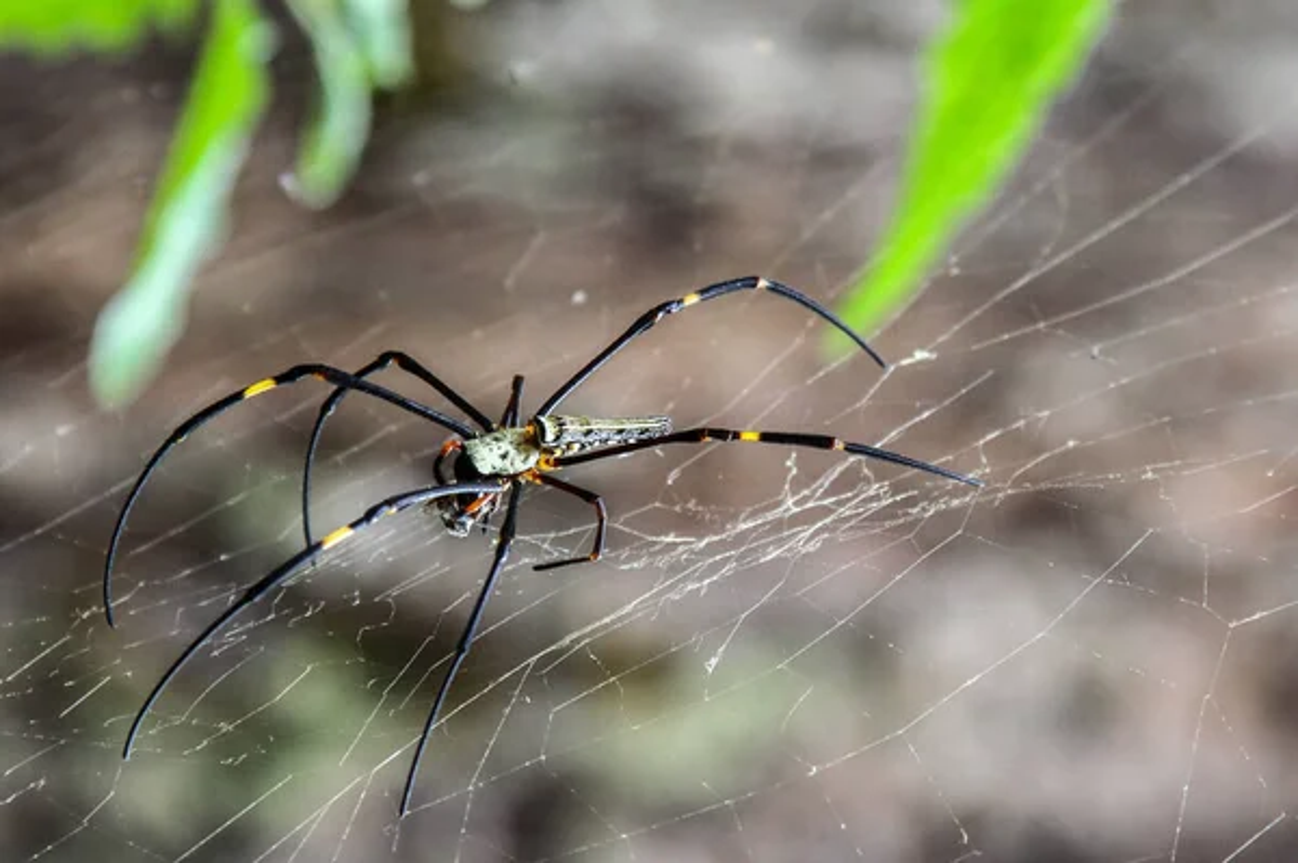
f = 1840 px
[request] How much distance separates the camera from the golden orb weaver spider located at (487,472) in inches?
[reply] Maybe 11.1in.
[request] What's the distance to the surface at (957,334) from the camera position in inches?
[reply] Depth: 14.6in.
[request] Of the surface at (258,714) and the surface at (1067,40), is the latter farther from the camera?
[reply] No.
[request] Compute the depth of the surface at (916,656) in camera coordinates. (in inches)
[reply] The surface at (916,656) sits about 13.6in away.
